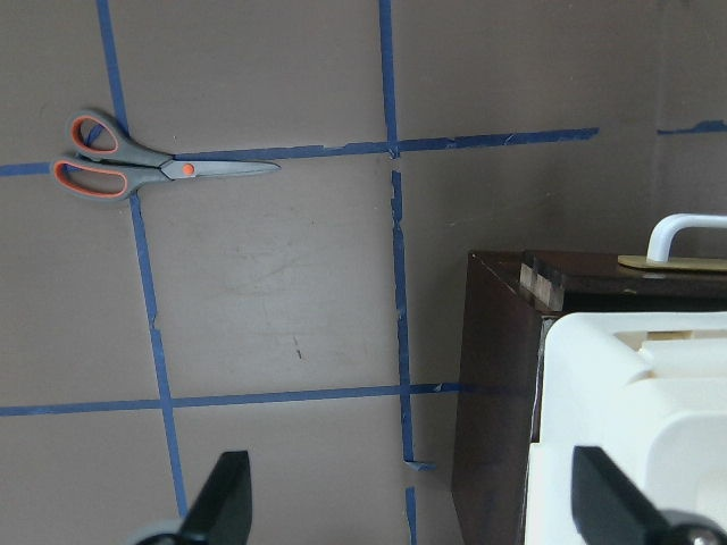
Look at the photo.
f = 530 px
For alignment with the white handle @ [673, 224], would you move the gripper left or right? right
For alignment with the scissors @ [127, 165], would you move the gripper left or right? left
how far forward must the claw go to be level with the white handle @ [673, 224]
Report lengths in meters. 0.176 meters
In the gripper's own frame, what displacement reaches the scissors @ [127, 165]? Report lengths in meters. left: 0.228 meters, up: 0.122 meters and forward: 0.328 meters
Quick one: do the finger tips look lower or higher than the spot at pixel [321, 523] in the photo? higher
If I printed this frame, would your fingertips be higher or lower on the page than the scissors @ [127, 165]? lower
